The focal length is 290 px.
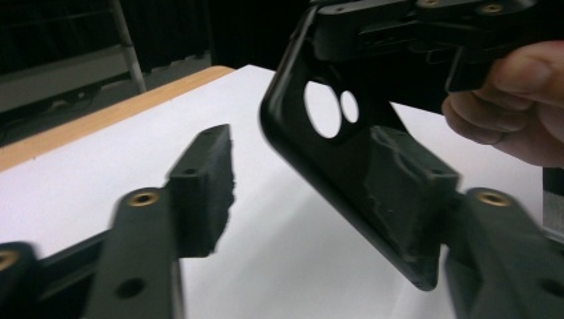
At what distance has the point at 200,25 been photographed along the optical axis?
7.823 ft

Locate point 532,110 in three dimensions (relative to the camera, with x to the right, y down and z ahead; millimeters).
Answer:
(140, -27, 159)

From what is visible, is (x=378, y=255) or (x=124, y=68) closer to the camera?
(x=378, y=255)

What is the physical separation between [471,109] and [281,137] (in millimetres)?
122

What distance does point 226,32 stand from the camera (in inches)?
54.50

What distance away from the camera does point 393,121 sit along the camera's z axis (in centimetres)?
17.9

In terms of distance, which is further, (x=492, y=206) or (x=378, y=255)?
(x=378, y=255)

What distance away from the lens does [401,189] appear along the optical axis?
0.088 metres

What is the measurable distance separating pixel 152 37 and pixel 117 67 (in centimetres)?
60.6

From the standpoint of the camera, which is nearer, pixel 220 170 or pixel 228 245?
pixel 220 170

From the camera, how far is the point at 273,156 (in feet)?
1.169

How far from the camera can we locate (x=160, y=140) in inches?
15.01

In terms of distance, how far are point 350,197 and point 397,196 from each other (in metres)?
0.031

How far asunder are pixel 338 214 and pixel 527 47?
200 mm

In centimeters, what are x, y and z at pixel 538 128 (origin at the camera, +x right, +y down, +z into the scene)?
(15.0, -1.9, 16.8)

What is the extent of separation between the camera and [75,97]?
1.844 meters

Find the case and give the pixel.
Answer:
(333, 152)

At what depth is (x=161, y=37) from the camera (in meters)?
2.177
